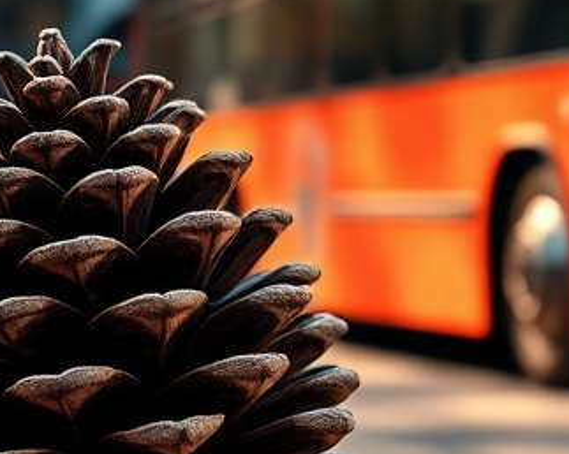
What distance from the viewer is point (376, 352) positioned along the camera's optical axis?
441 inches

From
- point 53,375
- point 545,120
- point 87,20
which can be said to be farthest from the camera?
point 87,20

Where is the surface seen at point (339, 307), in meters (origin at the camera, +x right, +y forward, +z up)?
(0.30, 11.47, -0.44)

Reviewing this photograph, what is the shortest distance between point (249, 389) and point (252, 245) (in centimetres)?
20

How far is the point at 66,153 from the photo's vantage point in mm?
2353

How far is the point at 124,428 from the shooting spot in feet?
7.76

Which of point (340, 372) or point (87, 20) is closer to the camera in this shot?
point (340, 372)

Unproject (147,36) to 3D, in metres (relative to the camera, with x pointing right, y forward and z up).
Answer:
(-1.04, 15.64, 1.45)

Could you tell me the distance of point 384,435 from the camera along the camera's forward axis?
7.10m

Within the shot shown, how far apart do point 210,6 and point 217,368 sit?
38.7ft

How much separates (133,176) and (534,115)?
22.1 feet

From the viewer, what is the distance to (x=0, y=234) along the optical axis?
232cm

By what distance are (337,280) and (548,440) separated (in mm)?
4617

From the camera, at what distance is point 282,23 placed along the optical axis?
12.3 m

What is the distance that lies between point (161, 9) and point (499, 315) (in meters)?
6.44

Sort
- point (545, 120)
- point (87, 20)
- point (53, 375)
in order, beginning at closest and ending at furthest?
point (53, 375)
point (545, 120)
point (87, 20)

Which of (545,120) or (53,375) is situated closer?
(53,375)

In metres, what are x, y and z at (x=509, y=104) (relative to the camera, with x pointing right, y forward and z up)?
(1.00, 9.17, 0.54)

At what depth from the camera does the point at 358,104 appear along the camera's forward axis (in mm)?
11064

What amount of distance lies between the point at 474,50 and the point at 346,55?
5.72 ft

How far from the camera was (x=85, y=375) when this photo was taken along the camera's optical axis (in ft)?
7.48

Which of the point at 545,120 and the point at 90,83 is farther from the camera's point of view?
the point at 545,120

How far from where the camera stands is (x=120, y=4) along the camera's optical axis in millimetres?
15215
